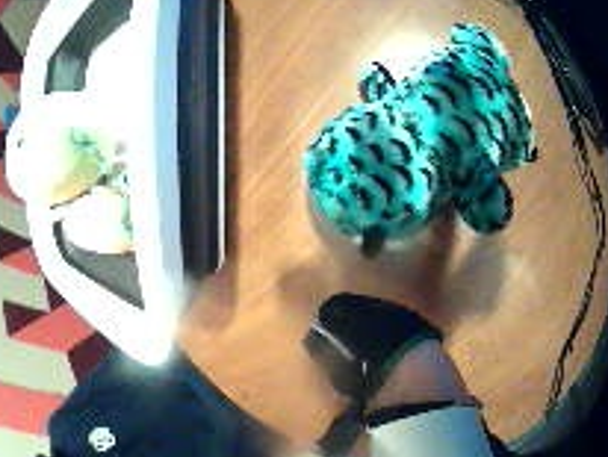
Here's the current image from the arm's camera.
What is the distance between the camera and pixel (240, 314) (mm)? 232 mm
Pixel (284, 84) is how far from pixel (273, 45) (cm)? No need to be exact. 4 cm
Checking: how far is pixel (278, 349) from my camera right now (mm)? 227 mm
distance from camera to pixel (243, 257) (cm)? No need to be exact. 22 cm
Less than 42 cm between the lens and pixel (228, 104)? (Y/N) Y
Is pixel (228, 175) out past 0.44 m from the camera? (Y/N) N
